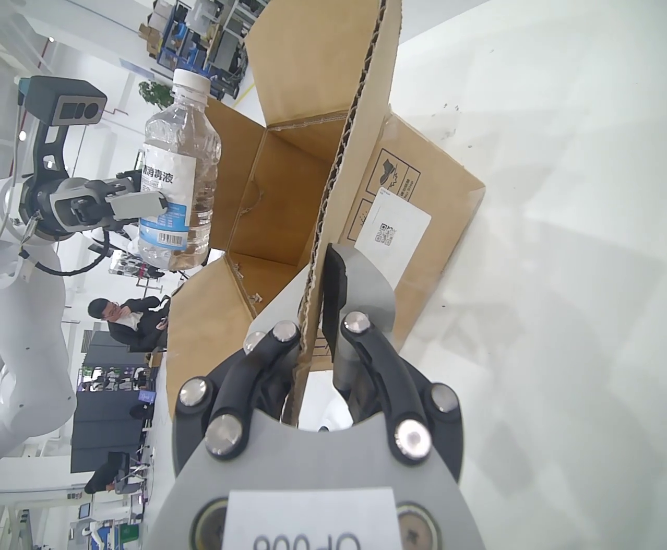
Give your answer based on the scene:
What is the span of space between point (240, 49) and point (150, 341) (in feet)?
15.921

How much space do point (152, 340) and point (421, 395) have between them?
2.841 meters

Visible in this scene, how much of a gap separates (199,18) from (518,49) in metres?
5.745

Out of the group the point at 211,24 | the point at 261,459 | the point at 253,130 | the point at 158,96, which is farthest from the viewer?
the point at 158,96

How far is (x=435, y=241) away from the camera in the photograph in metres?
0.239

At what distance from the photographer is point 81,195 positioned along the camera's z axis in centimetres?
20.5

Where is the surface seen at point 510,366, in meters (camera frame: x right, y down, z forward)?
(0.158, 0.082, 0.223)

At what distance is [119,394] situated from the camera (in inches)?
174.52

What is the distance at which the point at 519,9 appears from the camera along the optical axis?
0.253 m

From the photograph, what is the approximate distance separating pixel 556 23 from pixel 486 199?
0.206 meters

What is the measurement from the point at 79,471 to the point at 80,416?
1.040m

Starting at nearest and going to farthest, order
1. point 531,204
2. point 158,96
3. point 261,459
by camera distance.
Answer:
point 261,459, point 531,204, point 158,96

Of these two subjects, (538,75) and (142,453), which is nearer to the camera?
(538,75)

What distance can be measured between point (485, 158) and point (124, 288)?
6.962 m

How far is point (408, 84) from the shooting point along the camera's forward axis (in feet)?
1.236

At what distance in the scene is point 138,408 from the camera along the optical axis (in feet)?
14.866

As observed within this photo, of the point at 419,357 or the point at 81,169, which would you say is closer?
the point at 419,357

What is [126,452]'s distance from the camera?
14.173ft

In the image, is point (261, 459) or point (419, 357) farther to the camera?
point (419, 357)

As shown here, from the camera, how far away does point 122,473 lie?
4.133 metres

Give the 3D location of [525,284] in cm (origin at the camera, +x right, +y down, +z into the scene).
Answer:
(17.6, 0.9, 22.6)

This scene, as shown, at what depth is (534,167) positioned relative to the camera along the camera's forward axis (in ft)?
0.762

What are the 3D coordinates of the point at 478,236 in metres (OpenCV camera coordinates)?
(0.155, -0.041, 0.265)
